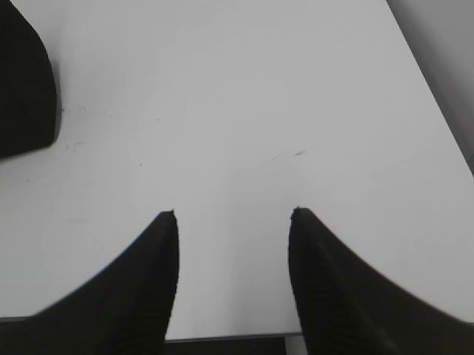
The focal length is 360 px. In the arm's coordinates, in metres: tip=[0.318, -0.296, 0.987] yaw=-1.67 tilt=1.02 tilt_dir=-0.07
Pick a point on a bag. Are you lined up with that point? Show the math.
Bag: at (27, 89)
Spot straight below the gripper: (240, 341)
Error right in the picture ≈ -0.209 m
Error up in the picture ≈ 0.225 m
Picture right, in the arm's axes = (cos(yaw), sin(yaw)) = (cos(-1.67), sin(-1.67)) = (-0.099, -0.995)
Picture up, in the arm's axes = (-sin(yaw), cos(yaw)) = (0.995, -0.099)
Move = error right × picture right + error up × picture up = -0.209 × (-0.099, -0.995) + 0.225 × (0.995, -0.099) = (0.245, 0.186) m
Goal = tip + move = (0.318, -0.296) + (0.245, 0.186) = (0.563, -0.110) m
Distance to move = √(0.245² + 0.186²) = 0.308 m
Lined up (within 0.02 m)? 0.308 ≥ 0.02, so no
